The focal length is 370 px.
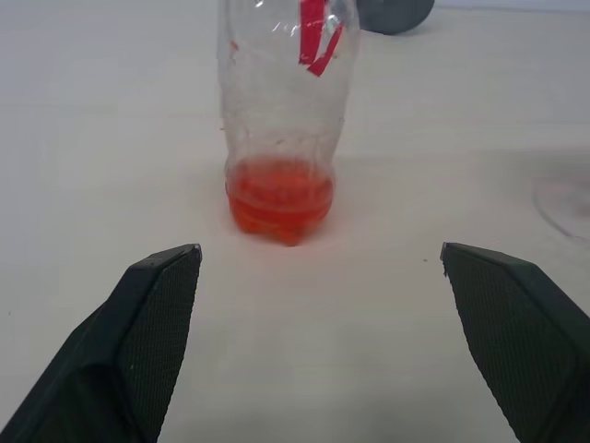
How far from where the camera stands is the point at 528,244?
0.210m

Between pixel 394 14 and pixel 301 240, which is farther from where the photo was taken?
pixel 394 14

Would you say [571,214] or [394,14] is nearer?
[571,214]

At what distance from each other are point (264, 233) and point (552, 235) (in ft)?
0.565

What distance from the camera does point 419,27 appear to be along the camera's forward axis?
1.550ft

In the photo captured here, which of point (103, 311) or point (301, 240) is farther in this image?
point (301, 240)

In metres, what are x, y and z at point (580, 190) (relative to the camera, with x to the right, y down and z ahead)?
(0.197, -0.022, 0.248)

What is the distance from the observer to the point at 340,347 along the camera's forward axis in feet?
0.469

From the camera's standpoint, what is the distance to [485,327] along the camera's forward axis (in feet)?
0.270

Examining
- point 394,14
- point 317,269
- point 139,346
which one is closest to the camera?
point 139,346

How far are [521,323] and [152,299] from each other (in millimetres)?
72

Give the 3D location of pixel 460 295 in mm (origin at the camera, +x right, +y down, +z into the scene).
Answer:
(43, 19, 94)

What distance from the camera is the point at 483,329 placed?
83 mm

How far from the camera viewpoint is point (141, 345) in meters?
0.064

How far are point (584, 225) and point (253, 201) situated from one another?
0.205 meters

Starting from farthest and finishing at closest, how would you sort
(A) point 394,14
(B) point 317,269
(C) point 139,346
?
(A) point 394,14, (B) point 317,269, (C) point 139,346

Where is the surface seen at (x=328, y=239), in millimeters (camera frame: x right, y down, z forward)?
(19, 9, 202)

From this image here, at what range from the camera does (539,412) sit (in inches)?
2.56

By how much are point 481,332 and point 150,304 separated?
7.3cm

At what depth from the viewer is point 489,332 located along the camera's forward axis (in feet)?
0.264

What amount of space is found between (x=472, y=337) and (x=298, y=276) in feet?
0.340

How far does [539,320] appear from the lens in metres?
0.066
